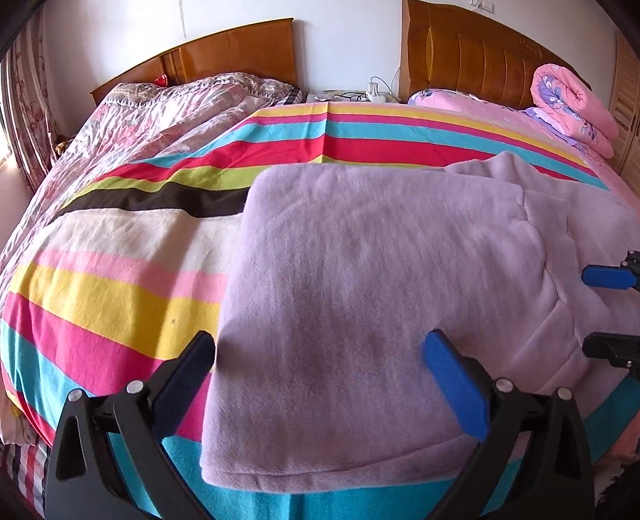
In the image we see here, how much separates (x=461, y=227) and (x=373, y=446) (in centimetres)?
13.6

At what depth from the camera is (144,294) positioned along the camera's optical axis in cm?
15.1

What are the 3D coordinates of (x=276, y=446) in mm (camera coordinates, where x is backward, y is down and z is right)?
(-78, 73, -17)

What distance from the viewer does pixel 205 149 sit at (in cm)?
33.5

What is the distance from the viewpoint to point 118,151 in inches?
32.03

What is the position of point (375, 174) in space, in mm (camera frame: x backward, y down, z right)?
(-168, -60, 39)

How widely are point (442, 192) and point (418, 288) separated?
0.268ft

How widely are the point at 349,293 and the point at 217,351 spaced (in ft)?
0.23

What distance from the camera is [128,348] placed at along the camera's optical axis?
0.12m

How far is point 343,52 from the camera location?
1074 millimetres

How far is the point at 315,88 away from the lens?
49.56 inches

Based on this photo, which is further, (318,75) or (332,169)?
(318,75)

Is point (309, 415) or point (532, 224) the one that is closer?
point (309, 415)

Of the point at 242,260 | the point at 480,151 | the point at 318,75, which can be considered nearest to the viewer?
the point at 242,260

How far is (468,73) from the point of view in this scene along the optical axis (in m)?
0.94

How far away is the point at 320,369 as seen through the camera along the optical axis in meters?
0.10

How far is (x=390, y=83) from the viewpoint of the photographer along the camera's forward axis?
3.946 ft

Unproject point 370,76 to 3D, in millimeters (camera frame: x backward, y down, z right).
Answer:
(-1186, -1084, 298)

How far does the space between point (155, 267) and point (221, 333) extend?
10.3cm

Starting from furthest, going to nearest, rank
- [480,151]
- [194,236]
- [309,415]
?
[480,151], [194,236], [309,415]

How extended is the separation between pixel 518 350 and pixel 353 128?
326mm

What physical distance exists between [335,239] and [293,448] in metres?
0.10

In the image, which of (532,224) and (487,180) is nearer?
(532,224)
